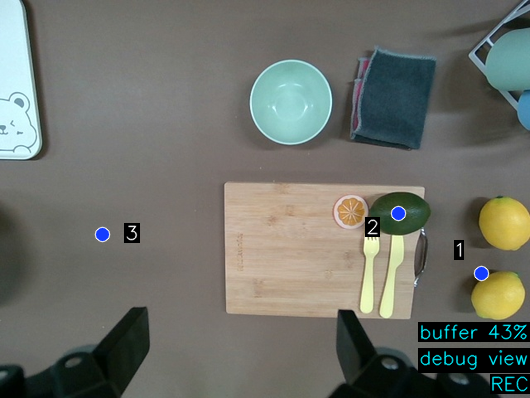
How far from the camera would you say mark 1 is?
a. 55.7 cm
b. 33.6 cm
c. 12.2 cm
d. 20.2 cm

a

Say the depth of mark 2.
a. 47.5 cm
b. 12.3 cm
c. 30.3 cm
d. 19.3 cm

a

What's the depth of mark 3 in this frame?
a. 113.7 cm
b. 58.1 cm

b

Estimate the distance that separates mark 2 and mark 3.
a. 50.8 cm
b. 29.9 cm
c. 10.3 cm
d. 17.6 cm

a

